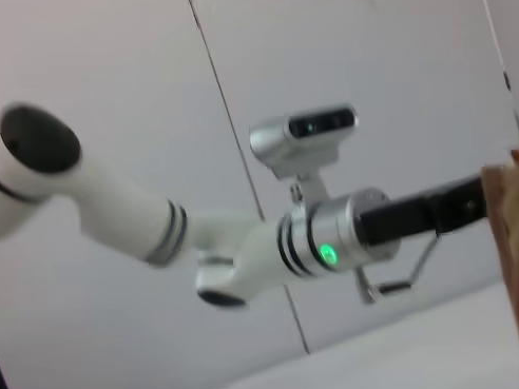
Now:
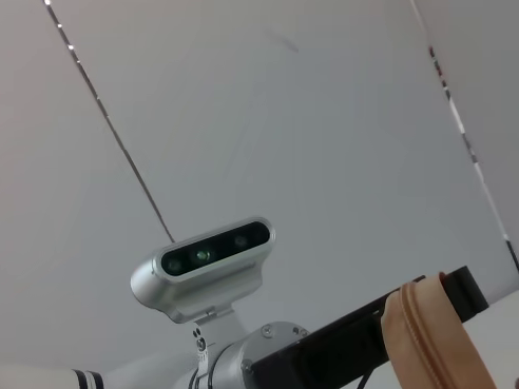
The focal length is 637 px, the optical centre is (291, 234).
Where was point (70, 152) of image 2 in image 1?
[171, 75]
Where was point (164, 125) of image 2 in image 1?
[254, 65]
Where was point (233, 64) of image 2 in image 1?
[322, 22]
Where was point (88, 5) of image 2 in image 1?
out of view
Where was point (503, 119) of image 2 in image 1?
out of view
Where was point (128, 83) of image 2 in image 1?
[230, 24]
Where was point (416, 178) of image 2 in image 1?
[470, 149]
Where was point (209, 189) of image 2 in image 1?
hidden
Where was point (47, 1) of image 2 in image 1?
out of view
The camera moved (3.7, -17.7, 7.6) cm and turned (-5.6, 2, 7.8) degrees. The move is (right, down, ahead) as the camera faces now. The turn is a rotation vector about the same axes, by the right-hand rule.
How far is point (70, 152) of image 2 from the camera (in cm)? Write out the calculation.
Same point in image 1: (171, 75)
Lens distortion: small
Corrected for the turn = (171, 75) rotated by (5.6, -2, -7.8) degrees = (118, 26)
Parallax in y = 26 - 152 = -126 px
Pixels from centre = 26 - 234 = -208 px
Depth = (focal length * move down - pixels from centre * move ahead) / parallax = (637 * (-17.7) - (-208) * 7.6) / (-126) = (-11274.9 - (-1580.8)) / (-126) = -9694.1 / (-126) = 76.9 cm
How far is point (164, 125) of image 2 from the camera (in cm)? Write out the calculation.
Same point in image 1: (254, 65)
Lens distortion: small
Corrected for the turn = (254, 65) rotated by (5.6, -2, -7.8) degrees = (202, 4)
Parallax in y = 4 - 125 = -121 px
Pixels from centre = 4 - 234 = -230 px
Depth = (focal length * move down - pixels from centre * move ahead) / parallax = (637 * (-17.7) - (-230) * 7.6) / (-121) = (-11274.9 - (-1748)) / (-121) = -9526.9 / (-121) = 78.7 cm
